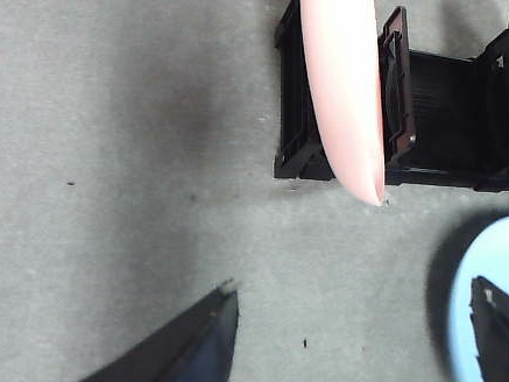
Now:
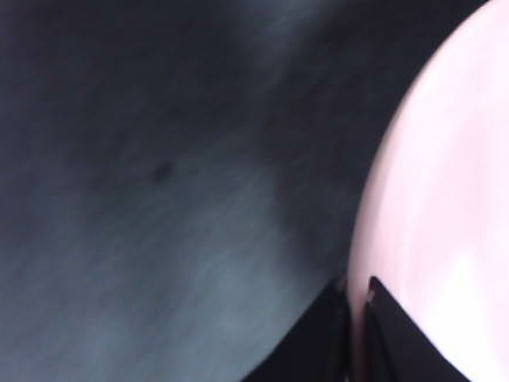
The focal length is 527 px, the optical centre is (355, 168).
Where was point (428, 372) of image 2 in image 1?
on the gripper
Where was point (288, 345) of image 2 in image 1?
on the gripper
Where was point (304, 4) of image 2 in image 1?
[375, 246]
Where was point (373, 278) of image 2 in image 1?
on the gripper
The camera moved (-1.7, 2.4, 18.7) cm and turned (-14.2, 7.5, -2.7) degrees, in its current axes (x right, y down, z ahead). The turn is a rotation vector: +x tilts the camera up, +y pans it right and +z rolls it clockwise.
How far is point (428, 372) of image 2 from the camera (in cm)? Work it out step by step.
Same point in image 1: it moves with the camera, so can't triangulate
Estimated depth ≈ 8.1 cm
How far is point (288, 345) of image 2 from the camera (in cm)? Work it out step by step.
Same point in image 1: it moves with the camera, so can't triangulate
Estimated depth ≈ 9.1 cm
